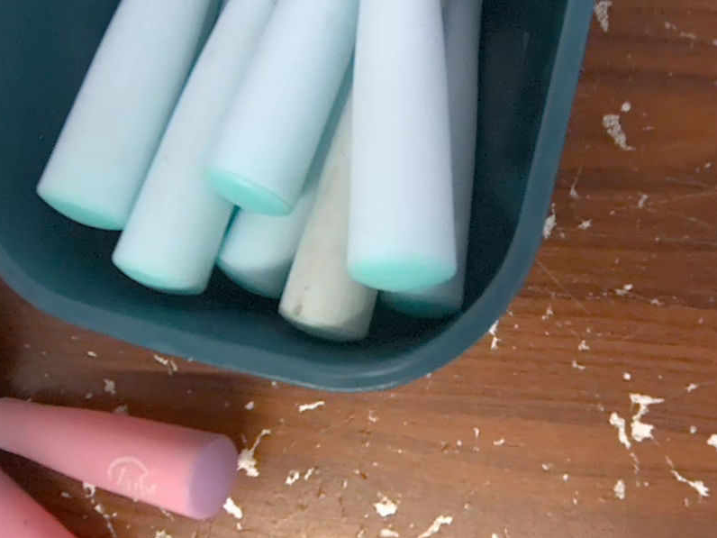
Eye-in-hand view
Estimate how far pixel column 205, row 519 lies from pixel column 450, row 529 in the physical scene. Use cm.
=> 9.4
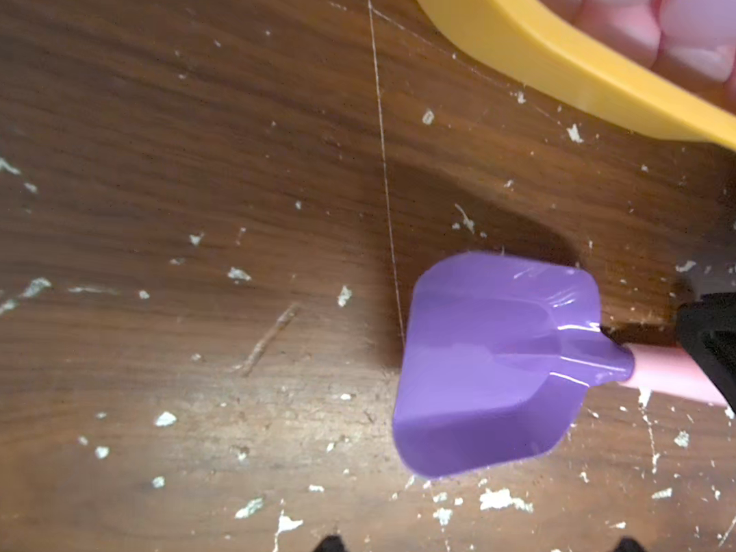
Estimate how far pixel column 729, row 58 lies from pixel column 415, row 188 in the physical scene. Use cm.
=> 10.5
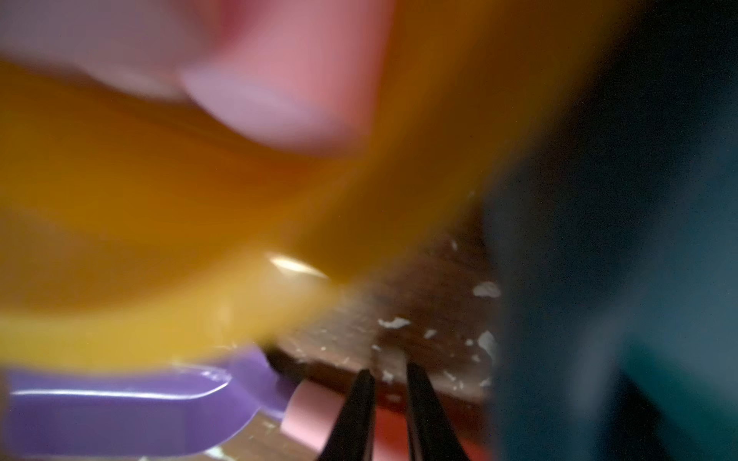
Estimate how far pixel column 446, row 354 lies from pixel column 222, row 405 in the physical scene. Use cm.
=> 10.2
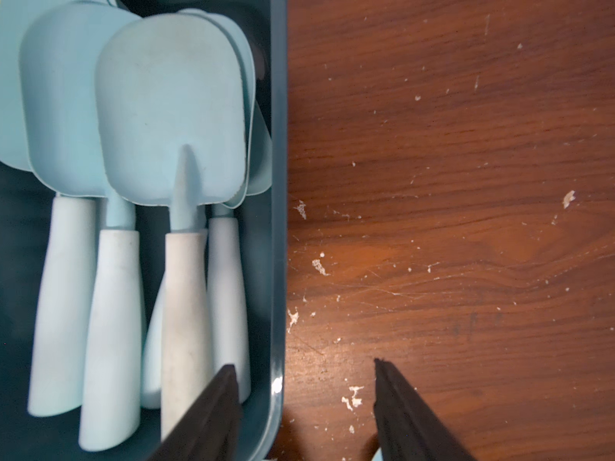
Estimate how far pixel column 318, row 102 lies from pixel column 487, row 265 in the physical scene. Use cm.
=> 15.3
